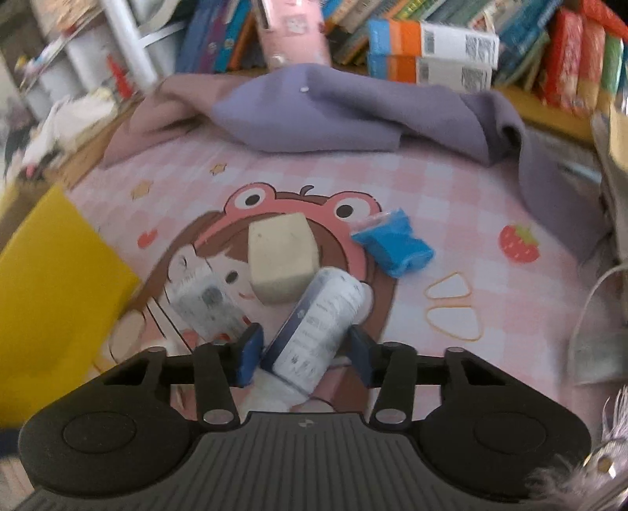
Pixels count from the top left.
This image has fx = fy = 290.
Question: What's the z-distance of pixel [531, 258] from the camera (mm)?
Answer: 174 mm, roughly.

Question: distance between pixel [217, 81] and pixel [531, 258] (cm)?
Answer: About 37.7 cm apart.

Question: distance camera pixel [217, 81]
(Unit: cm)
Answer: Approximately 30.1 cm.

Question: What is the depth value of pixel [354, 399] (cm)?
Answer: Looks like 15.0 cm.

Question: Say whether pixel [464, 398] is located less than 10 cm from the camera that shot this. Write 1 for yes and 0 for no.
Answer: 1

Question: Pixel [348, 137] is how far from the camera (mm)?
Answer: Somewhere near 262 mm.

